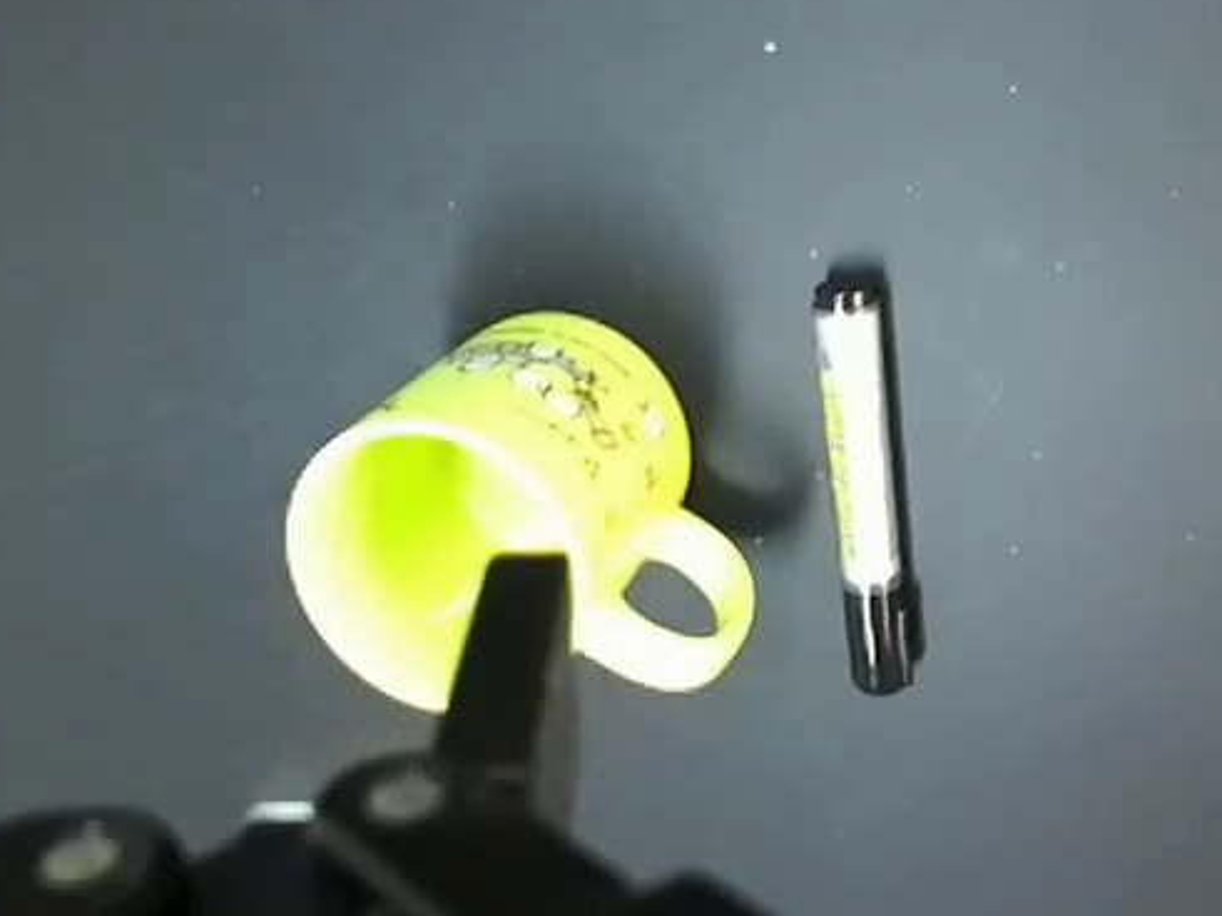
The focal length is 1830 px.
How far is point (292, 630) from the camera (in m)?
0.622
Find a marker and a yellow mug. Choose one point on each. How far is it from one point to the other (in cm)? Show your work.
Marker: at (852, 297), depth ≈ 51.6 cm
Yellow mug: at (518, 454), depth ≈ 47.9 cm
Offset across the image ≈ 10.0 cm
Depth offset = 51.6 - 47.9 = 3.7 cm
Straight-line distance = sqrt(offset across the image^2 + depth offset^2) = sqrt(10.0^2 + 3.7^2) = 10.7 cm
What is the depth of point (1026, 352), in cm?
51.4
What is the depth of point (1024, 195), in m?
0.499
